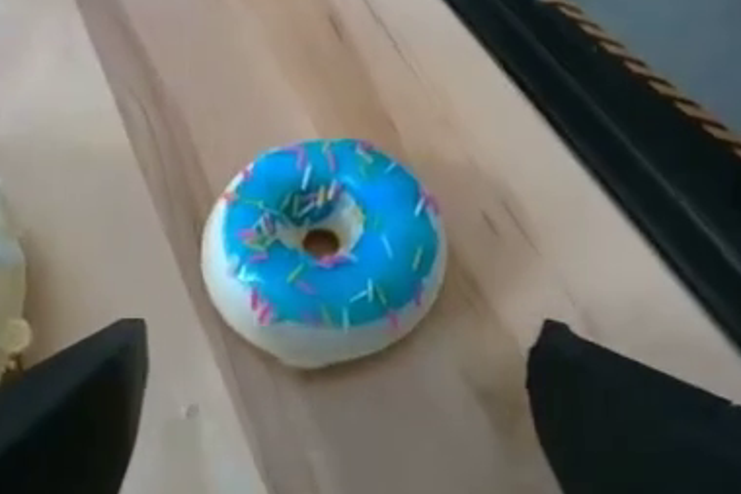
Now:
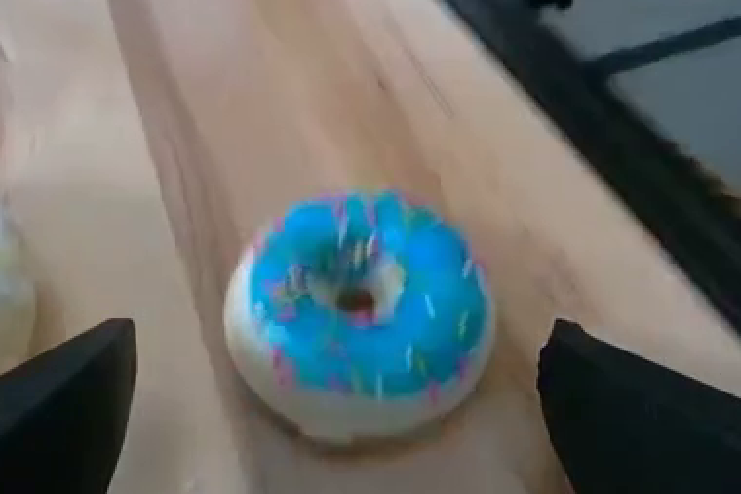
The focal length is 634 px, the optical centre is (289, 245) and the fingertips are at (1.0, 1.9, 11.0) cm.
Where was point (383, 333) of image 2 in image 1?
[346, 270]
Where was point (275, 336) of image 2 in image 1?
[250, 280]
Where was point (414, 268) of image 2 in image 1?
[372, 212]
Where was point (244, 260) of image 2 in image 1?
[216, 208]
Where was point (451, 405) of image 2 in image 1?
[409, 328]
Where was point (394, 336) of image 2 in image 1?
[357, 273]
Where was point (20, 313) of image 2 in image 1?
[14, 270]
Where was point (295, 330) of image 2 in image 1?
[268, 274]
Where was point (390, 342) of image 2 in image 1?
[353, 279]
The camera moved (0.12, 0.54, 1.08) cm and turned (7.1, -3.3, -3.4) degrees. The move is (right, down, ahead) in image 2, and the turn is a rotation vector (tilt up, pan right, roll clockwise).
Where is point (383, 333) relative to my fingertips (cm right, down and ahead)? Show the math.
Same point in image 1: (346, 270)
Lens distortion: small
Without the rotation = (346, 270) rotated by (-7.1, 3.3, 3.4) degrees = (380, 354)
Parallax in y = 354 - 333 = 21 px
Pixels from centre = 354 - 245 = 109 px
Depth = (focal length * move down - pixels from centre * move ahead) / parallax = (634 * 0.54 - 109 * 1.08) / 21 = (342.36 - 117.72) / 21 = 224.64 / 21 = 10.7 cm
Right of the camera = (x - centre x) * depth / focal length = (383 - 289) * 10.7 / 634 = 1.6 cm
Down from the camera = (y - centre y) * depth / focal length = (333 - 245) * 10.7 / 634 = 1.5 cm
Offset = (right, down, depth) - fingertips = (1.6, 1.5, 10.7) - (1.0, 1.9, 11.0) = (0.6, -0.4, -0.3) cm
Is that point where the fingertips would close? yes
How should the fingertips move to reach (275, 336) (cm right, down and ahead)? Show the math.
Same point in image 1: (250, 280)
Lens distortion: small
Without the rotation = (250, 280) rotated by (-7.1, 3.3, 3.4) degrees = (282, 358)
Parallax in y = 358 - 336 = 22 px
Pixels from centre = 358 - 245 = 113 px
Depth = (focal length * move down - pixels from centre * move ahead) / parallax = (634 * 0.54 - 113 * 1.08) / 22 = (342.36 - 122.04) / 22 = 220.32 / 22 = 10.0 cm
Right of the camera = (x - centre x) * depth / focal length = (275 - 289) * 10.0 / 634 = -0.2 cm
Down from the camera = (y - centre y) * depth / focal length = (336 - 245) * 10.0 / 634 = 1.4 cm
Offset = (right, down, depth) - fingertips = (-0.2, 1.4, 10.0) - (1.0, 1.9, 11.0) = (-1.2, -0.5, -1.0) cm
Is that point where the fingertips would close? yes
